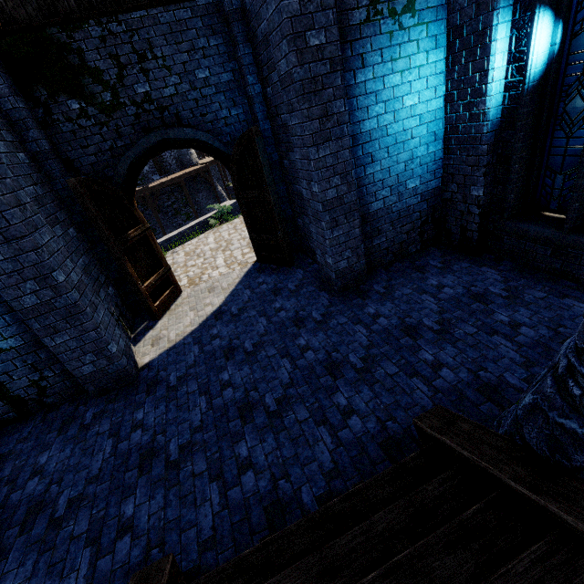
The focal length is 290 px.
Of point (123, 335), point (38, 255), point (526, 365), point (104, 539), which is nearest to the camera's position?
point (104, 539)

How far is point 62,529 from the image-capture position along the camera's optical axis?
359 cm

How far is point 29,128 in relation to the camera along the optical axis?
571 cm

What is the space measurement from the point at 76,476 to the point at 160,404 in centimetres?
136

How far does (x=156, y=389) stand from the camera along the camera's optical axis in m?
5.31

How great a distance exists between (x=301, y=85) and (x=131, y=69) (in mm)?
4220

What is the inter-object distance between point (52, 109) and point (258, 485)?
26.3 ft

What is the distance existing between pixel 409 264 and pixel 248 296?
395 centimetres

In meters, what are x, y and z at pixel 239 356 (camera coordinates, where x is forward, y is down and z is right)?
(5.52, 1.22, -0.99)

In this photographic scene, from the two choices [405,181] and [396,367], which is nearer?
[396,367]

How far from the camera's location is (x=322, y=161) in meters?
5.12

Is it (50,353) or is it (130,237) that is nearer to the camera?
(50,353)

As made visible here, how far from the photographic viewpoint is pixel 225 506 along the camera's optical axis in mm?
3363

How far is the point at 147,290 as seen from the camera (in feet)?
23.4

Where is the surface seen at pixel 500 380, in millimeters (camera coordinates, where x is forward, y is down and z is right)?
(3861, 1164, 2757)

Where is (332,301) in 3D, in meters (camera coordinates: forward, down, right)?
(6.30, 0.21, 0.88)

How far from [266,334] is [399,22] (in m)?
5.94

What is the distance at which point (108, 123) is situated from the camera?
644cm

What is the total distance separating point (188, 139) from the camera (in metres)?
6.90

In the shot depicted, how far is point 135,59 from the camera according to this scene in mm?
6168

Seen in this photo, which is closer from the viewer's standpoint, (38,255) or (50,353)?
(38,255)

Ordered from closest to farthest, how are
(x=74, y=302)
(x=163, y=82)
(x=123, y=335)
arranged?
(x=74, y=302), (x=123, y=335), (x=163, y=82)

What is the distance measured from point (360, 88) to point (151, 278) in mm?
6150
